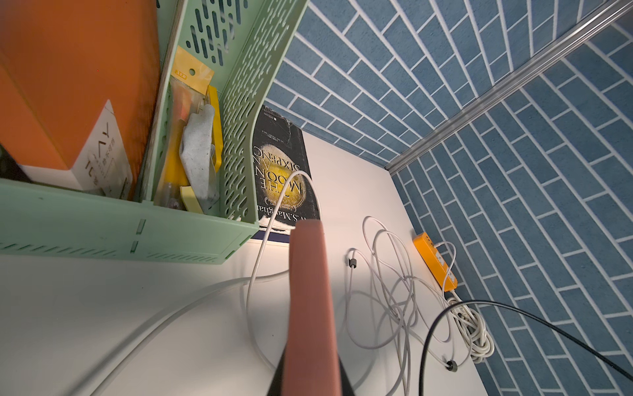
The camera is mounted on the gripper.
[request] Can you tell me whether the surface at (178, 252) or the surface at (46, 112) is closer to the camera?
[reply] The surface at (46, 112)
[request] How far back from the lens is the surface at (320, 37)?
[reply] 365mm
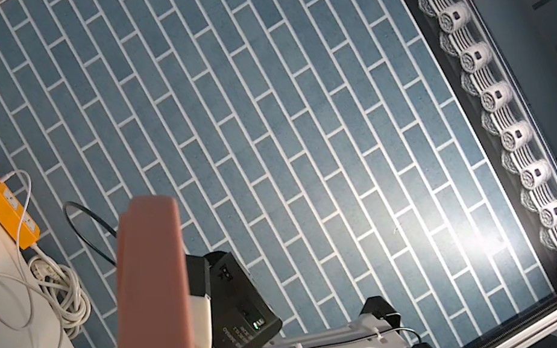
[request] Can you tell me whether the surface at (310, 12) or the surface at (67, 41) is closer to the camera?
[reply] The surface at (67, 41)
[request] How far back from the lens is the surface at (243, 203)?
[reply] 778mm
